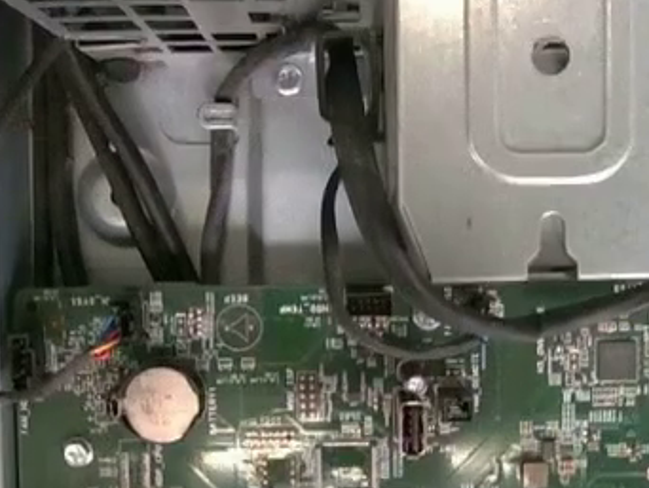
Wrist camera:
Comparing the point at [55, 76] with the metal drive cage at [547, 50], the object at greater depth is the point at [55, 76].
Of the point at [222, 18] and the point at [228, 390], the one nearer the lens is the point at [222, 18].
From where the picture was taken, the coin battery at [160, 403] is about 20 centimetres away.
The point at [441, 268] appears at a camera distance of 12 centimetres.
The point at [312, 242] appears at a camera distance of 21 centimetres.
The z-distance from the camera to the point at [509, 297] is 20 centimetres.
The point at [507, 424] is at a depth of 20 centimetres.
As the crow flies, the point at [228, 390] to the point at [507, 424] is 8 centimetres.
